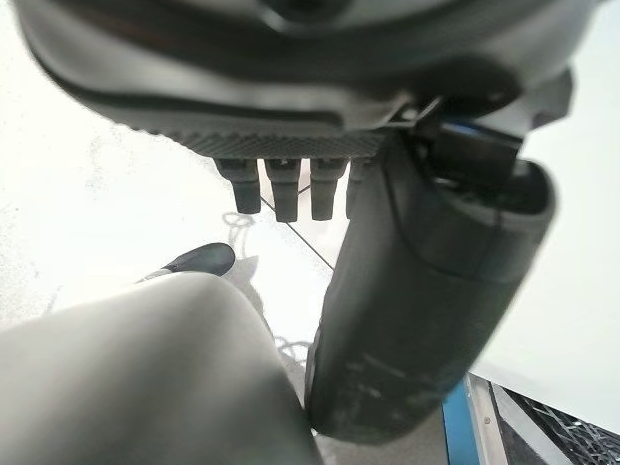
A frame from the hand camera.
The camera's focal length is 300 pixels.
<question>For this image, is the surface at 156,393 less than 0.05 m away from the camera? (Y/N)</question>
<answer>N</answer>
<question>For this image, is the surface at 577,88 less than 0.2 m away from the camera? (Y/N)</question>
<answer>Y</answer>
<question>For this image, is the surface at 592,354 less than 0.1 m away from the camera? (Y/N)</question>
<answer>N</answer>
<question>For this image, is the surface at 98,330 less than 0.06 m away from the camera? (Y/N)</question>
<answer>N</answer>
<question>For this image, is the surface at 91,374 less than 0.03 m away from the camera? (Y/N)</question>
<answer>N</answer>
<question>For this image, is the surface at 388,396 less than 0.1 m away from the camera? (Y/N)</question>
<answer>Y</answer>
